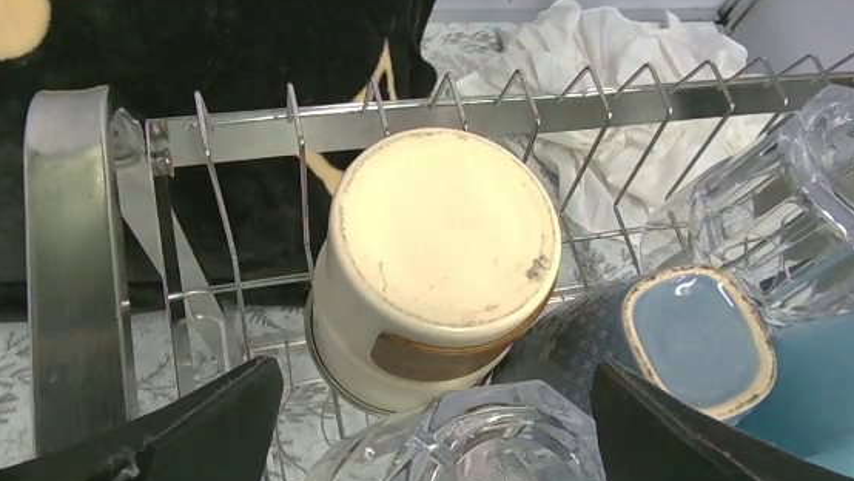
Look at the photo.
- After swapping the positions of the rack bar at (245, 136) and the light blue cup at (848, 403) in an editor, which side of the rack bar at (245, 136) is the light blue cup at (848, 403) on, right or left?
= left
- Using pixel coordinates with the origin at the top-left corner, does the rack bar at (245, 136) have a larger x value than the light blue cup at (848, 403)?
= no
